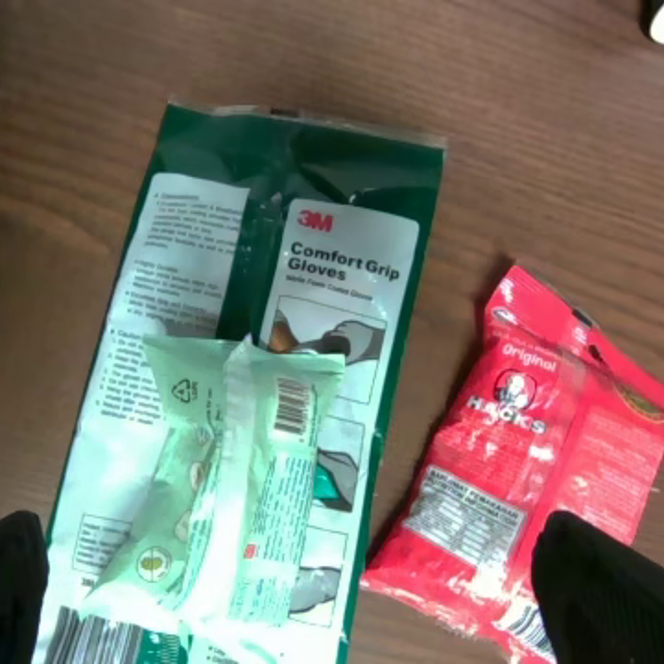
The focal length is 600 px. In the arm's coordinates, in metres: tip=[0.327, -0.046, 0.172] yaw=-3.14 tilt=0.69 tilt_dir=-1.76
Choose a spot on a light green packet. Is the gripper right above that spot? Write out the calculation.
Light green packet: pixel (200, 572)
Where the gripper would land: (226, 500)
Offset right in the picture ≈ -0.008 m
Offset up in the picture ≈ -0.026 m
Picture right, in the arm's axes = (cos(yaw), sin(yaw)) = (cos(-3.14), sin(-3.14)) = (-1.000, -0.002)
Picture up, in the arm's axes = (-sin(yaw), cos(yaw)) = (0.002, -1.000)
Move = offset right * picture right + offset up * picture up = -0.008 * (-1.000, -0.002) + (-0.026) * (0.002, -1.000) = (0.008, 0.026) m
New position = tip + move = (0.327, -0.046) + (0.008, 0.026) = (0.335, -0.020) m
Length of the move = sqrt(0.008^2 + 0.026^2) = 0.027 m
Lined up (within 0.02 m)? 0.027 >= 0.02, so no
